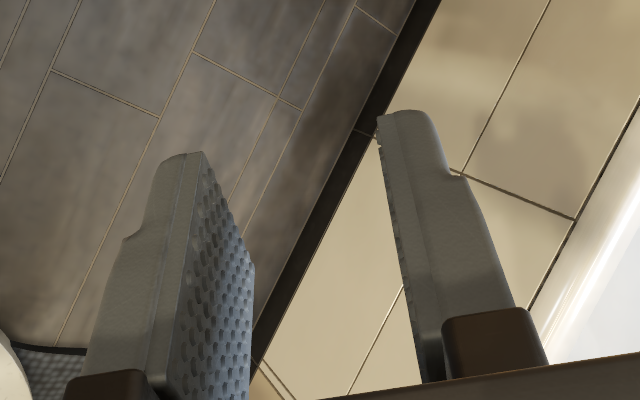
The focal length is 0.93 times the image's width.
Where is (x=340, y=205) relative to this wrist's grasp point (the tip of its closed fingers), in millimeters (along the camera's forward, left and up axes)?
(817, -35, -9)

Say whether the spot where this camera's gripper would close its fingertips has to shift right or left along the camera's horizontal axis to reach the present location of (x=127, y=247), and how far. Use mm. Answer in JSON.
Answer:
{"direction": "left", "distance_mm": 31}

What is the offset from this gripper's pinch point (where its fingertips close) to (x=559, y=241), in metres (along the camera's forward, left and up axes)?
(0.516, -0.261, -0.045)

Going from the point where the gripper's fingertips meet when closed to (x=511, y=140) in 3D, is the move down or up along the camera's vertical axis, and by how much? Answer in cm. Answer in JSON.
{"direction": "up", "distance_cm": 7.3}

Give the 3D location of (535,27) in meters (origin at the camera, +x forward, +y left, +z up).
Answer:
(0.768, -0.276, 0.221)

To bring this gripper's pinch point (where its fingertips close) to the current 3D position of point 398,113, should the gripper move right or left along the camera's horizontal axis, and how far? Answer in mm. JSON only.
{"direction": "right", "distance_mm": 17}

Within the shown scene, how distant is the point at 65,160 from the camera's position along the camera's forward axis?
2.538ft

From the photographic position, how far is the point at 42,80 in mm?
730

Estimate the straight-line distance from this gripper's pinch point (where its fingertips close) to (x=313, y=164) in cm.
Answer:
84.3

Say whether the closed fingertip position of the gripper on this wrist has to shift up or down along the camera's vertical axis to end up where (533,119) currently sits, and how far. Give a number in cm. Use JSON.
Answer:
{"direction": "up", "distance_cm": 9.7}

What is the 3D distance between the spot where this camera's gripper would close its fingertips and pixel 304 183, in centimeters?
84.5

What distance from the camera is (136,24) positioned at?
0.764 metres

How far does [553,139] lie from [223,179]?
1.524 ft

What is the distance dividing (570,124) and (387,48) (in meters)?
0.375

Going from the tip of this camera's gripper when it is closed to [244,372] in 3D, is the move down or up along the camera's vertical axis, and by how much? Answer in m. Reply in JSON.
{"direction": "down", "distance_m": 0.034}

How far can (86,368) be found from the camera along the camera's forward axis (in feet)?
0.280

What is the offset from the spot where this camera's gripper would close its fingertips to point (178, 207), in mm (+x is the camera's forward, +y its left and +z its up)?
(-23, 23, -1)

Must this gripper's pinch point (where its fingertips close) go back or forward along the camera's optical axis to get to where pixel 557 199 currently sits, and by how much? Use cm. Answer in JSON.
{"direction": "forward", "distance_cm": 53.4}

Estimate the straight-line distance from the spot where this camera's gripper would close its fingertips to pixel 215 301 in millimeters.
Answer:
34

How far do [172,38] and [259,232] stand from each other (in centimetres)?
33.0
